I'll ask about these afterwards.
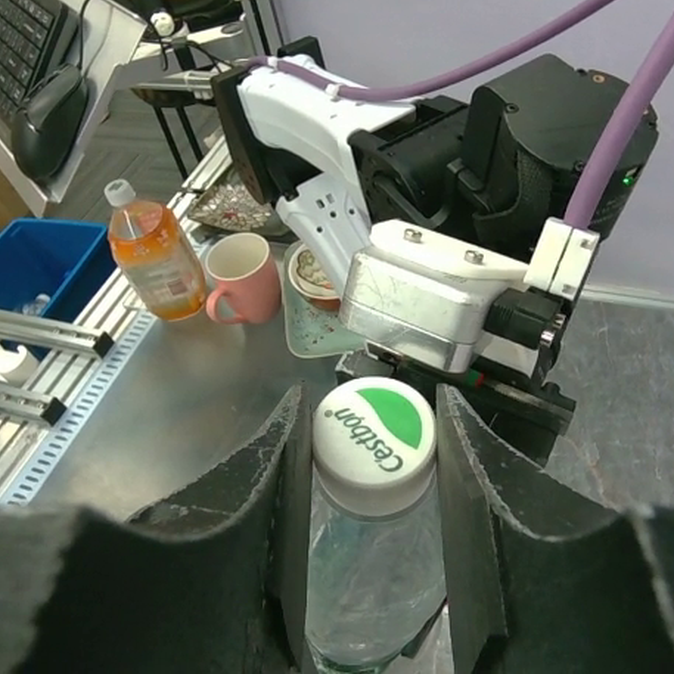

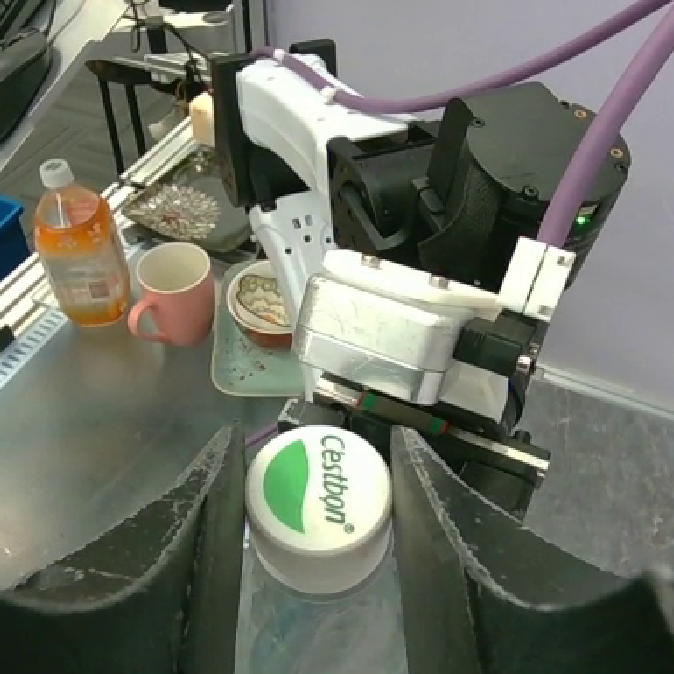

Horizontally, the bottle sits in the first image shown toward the left.
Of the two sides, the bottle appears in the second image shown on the left.
